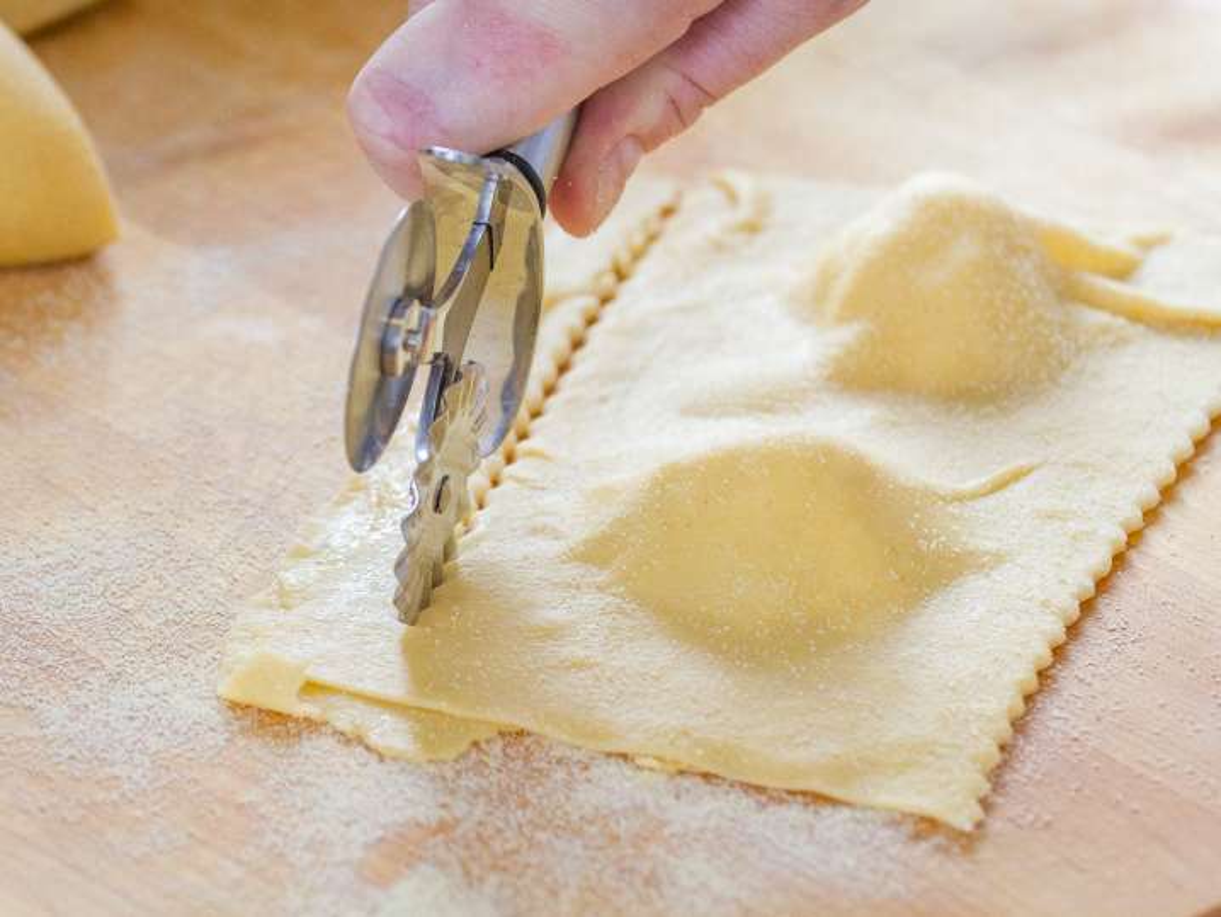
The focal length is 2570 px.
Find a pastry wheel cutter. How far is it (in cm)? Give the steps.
Position in the image: (451, 336)
Edges: (400, 616), (497, 152)
Apparent size = sqrt((497 - 400)^2 + (616 - 152)^2) = 474 px
True size: about 6.3 cm
Distance from the camera = focal length * true size / apparent size = 2570 * 6.3 / 474 = 34.2 cm
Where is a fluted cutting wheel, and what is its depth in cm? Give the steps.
Position in the image: (439, 492)
Edges: (405, 621), (473, 363)
Apparent size = sqrt((473 - 405)^2 + (621 - 363)^2) = 267 px
True size: about 3.6 cm
Distance from the camera = focal length * true size / apparent size = 2570 * 3.6 / 267 = 34.7 cm
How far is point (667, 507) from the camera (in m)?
0.357
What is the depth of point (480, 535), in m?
0.367
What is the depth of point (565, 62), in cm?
34.0
